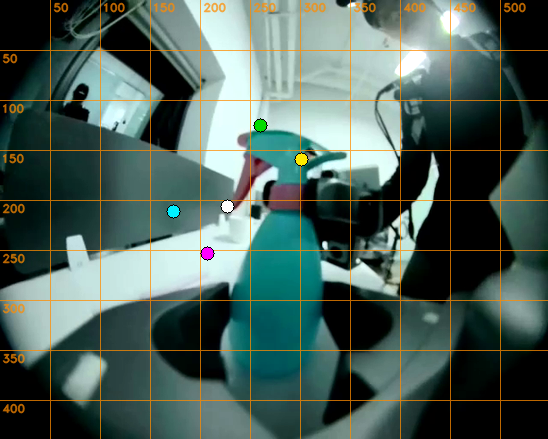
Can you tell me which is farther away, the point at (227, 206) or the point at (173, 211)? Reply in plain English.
Farther: the point at (227, 206)
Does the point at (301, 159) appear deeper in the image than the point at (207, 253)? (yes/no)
no
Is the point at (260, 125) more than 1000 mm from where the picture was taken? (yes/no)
yes
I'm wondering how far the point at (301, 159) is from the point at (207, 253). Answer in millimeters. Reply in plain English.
Estimated: 316 mm.
